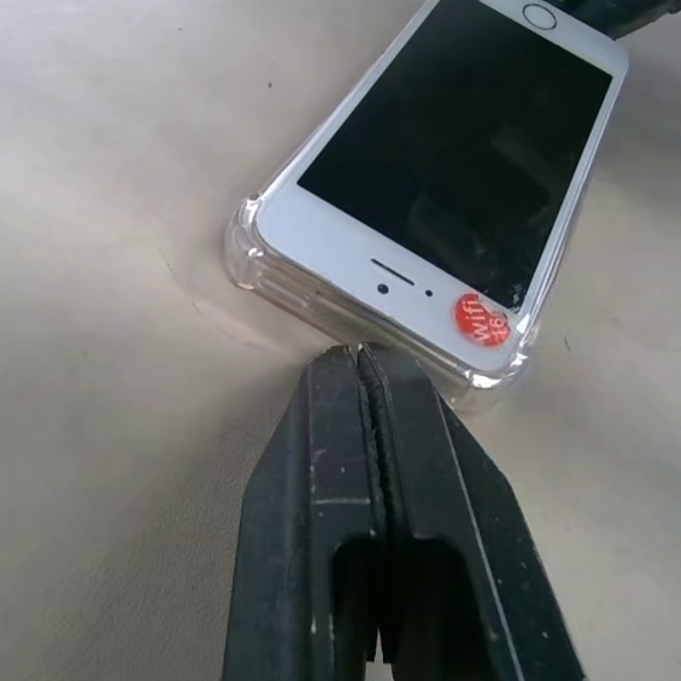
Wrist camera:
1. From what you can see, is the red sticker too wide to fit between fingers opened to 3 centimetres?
Nope.
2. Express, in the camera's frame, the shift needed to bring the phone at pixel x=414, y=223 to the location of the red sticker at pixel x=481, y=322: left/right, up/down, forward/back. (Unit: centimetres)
Right 1.1 centimetres, down 2.0 centimetres and back 0.8 centimetres.
